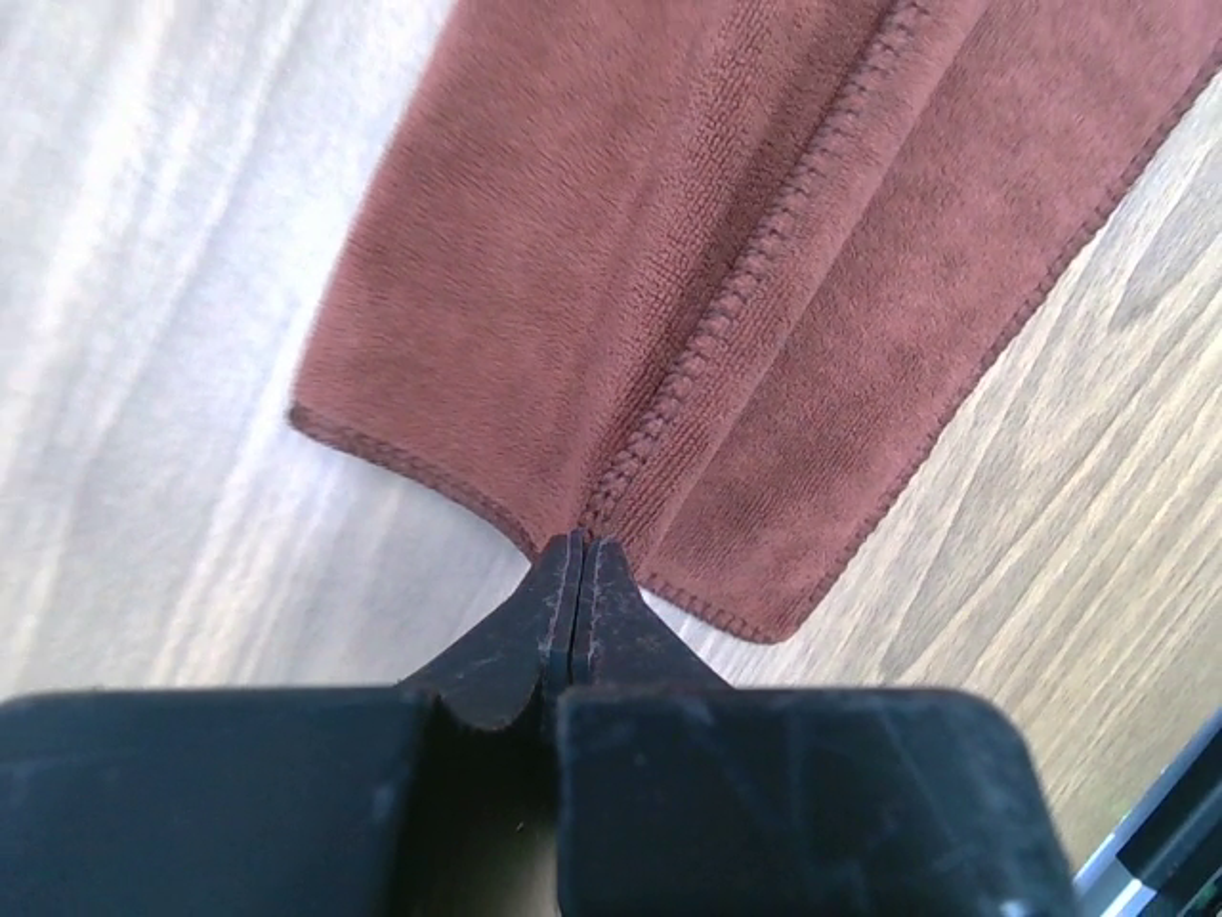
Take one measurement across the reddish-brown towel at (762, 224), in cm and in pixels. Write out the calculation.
Physical size ≈ 16.1 cm
Endpoints: (428, 69), (1008, 339)
Apparent size = √((1008 − 428)² + (339 − 69)²) = 640 px
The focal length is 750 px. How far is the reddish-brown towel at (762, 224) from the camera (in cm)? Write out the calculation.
Depth = focal length × physical size / apparent size = 750 × 16.1 / 640 = 18.9 cm
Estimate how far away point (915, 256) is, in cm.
18.9
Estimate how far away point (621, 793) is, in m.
0.031
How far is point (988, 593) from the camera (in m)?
0.221
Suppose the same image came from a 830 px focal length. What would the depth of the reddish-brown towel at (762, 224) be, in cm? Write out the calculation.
Depth = focal length × physical size / apparent size = 830 × 16.1 / 640 = 20.9 cm
